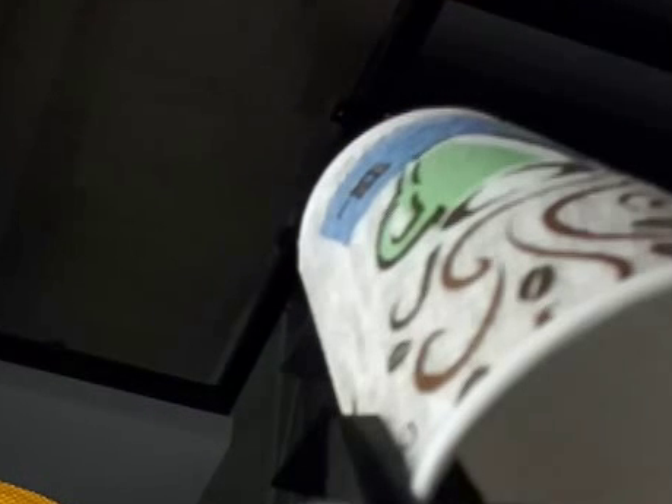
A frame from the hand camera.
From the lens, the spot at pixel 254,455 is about 2.0m away.
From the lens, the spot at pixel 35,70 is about 1.5m away.
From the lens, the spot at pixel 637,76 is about 3.0m away.
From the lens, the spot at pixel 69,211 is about 1.6m away.
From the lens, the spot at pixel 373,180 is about 0.2m away.
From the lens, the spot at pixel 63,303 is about 1.7m away.
